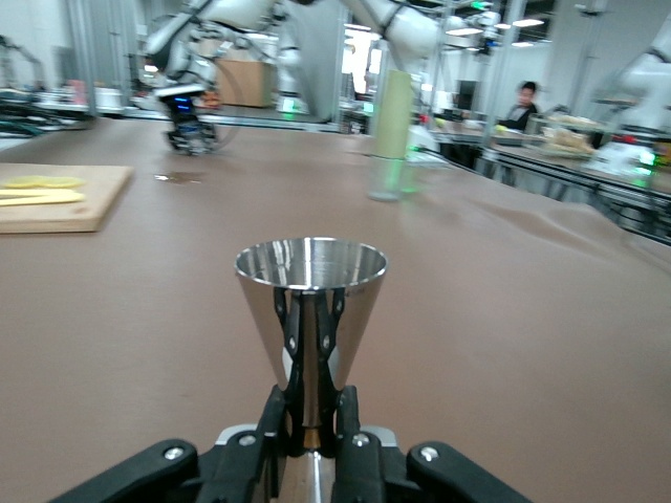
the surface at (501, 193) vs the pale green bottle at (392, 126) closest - the pale green bottle at (392, 126)
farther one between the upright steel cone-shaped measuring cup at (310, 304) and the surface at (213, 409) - the surface at (213, 409)
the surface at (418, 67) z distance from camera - 113.8 cm
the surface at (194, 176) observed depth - 83.5 cm
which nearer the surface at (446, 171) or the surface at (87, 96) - the surface at (446, 171)
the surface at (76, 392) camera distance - 25.2 cm
